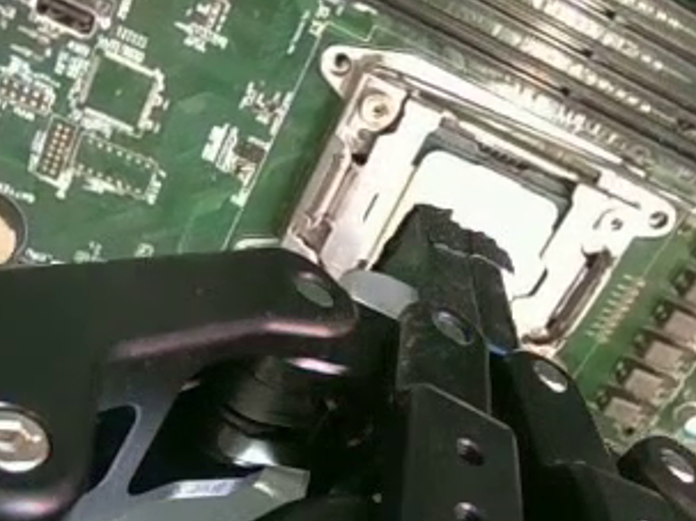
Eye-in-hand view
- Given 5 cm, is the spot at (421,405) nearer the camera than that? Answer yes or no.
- no
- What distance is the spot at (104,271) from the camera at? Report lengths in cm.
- I'd estimate 9.5 cm.
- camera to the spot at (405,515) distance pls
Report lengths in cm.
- Somewhere near 7.7 cm.
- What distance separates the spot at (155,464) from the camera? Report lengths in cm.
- Roughly 10.1 cm.
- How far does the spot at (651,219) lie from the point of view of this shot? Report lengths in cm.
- It's about 24.3 cm away.
